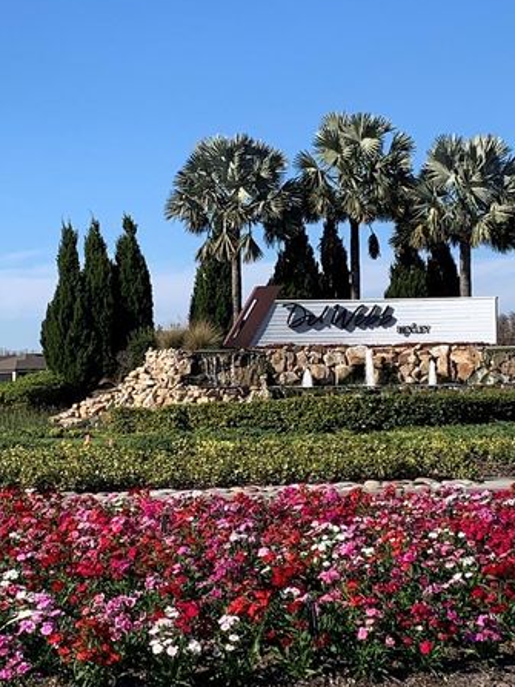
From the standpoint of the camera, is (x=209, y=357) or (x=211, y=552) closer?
(x=211, y=552)

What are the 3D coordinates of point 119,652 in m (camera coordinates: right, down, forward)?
(-0.59, 1.31, 4.74)

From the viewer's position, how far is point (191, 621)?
4857mm

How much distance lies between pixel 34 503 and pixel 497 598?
3.47 m

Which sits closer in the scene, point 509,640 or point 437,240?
point 509,640

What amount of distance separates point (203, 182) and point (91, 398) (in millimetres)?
10134

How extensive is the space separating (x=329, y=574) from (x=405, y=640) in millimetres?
572

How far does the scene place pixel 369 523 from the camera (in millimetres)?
6511

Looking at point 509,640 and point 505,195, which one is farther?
point 505,195

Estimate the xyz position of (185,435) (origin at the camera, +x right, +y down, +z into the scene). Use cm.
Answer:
(-98, 125, 1508)

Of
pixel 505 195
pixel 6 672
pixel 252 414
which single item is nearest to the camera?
pixel 6 672

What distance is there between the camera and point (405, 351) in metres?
25.6

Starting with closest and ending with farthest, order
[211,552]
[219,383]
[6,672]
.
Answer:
1. [6,672]
2. [211,552]
3. [219,383]

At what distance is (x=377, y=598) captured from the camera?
5289 mm

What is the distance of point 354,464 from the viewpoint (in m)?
11.6

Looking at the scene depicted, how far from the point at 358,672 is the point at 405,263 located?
3200 cm

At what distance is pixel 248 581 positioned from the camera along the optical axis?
17.6 feet

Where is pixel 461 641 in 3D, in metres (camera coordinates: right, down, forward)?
(0.94, 1.37, 5.17)

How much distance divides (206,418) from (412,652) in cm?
1260

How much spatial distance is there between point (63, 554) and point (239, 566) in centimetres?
98

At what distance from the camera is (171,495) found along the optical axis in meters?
9.74

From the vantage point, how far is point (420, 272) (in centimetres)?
3559

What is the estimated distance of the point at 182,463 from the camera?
11.6m
